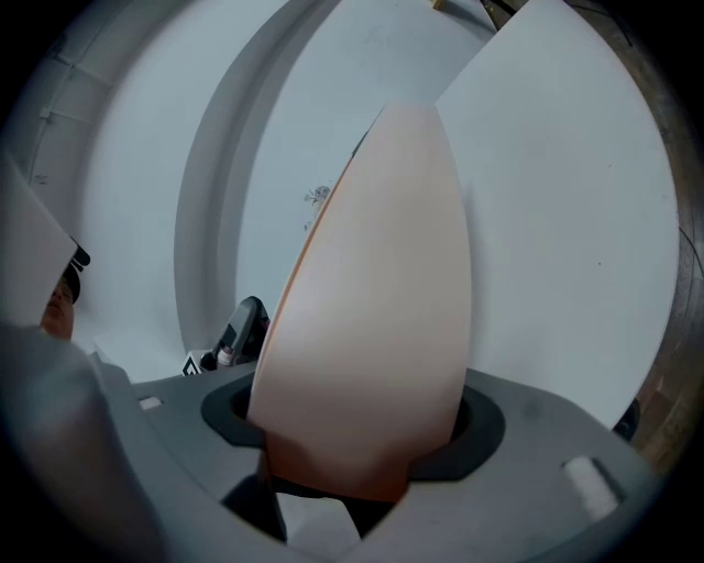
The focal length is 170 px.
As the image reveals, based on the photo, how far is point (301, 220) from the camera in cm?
53.6

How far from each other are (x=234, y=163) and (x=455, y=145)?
0.710 metres

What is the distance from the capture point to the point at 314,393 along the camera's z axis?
6.2cm

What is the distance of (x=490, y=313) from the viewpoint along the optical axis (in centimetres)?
27.5

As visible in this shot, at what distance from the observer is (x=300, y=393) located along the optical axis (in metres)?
0.062

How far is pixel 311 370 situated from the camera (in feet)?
0.213

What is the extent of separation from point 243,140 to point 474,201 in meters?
0.759

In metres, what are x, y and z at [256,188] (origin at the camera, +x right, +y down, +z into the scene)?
(-0.334, -0.318, 0.497)

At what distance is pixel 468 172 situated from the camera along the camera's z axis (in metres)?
0.273

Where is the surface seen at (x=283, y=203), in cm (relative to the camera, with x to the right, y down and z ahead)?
(-23.5, -25.6, 51.8)

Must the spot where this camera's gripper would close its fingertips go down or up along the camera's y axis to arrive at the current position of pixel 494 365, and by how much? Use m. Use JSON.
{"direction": "down", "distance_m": 0.147}

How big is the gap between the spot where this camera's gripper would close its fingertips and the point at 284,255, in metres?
0.527

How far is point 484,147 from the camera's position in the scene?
0.774ft

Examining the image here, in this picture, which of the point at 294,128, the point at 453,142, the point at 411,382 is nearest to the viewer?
the point at 411,382

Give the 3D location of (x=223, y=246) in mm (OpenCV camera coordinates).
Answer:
(-485, -121, 534)

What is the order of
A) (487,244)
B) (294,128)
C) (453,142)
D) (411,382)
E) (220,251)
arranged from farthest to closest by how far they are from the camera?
(220,251)
(294,128)
(453,142)
(487,244)
(411,382)

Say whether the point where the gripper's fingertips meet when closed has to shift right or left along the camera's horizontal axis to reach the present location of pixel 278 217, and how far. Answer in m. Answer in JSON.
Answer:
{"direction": "left", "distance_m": 0.245}

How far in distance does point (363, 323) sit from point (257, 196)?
24.76 inches

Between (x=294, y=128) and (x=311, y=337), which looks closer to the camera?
(x=311, y=337)

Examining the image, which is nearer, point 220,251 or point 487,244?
point 487,244

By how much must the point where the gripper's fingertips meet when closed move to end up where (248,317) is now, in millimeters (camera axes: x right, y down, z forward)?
(-140, 1, 103)

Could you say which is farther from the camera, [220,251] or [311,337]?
[220,251]

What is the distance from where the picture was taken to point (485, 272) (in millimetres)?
267

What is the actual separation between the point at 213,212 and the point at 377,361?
2.445 feet

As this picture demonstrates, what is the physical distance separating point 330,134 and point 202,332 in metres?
0.923

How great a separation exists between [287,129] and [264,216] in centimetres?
33.1

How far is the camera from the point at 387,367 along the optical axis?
0.216 feet
